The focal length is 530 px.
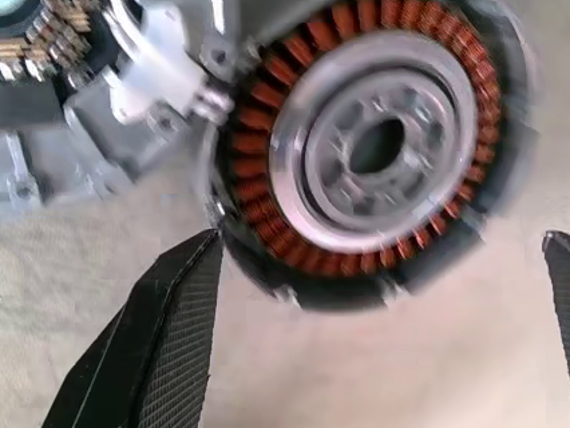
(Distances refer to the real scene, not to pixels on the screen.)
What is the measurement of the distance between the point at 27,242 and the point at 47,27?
5.7 cm

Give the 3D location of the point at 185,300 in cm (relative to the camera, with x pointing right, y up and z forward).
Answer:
(-1.5, -1.3, 8.2)

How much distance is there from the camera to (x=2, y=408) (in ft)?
0.50

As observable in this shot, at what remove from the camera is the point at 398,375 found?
0.19 metres

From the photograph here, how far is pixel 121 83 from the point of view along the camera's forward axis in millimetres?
95

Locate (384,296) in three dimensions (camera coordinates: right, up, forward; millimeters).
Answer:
(27, -22, 145)

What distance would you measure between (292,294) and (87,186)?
55 millimetres

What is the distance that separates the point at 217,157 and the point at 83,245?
4.5 cm

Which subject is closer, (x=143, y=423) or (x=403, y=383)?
(x=143, y=423)

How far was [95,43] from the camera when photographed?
0.309 ft

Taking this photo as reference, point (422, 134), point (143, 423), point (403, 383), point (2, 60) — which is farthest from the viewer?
point (403, 383)

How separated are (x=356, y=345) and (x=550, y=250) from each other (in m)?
0.09

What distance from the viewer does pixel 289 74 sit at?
107 mm

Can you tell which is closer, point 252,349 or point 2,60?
point 2,60

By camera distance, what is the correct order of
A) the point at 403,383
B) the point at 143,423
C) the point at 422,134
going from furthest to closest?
the point at 403,383 → the point at 422,134 → the point at 143,423

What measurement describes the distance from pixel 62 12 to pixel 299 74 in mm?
45

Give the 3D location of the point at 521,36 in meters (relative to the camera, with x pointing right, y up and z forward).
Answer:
(0.062, 0.047, 0.131)

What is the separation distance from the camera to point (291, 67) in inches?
4.21

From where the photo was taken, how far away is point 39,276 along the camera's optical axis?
0.14 m

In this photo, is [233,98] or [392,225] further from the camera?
[392,225]

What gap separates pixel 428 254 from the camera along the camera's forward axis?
0.15 meters

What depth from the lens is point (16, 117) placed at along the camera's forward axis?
0.10m

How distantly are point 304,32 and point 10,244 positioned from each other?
0.277 feet
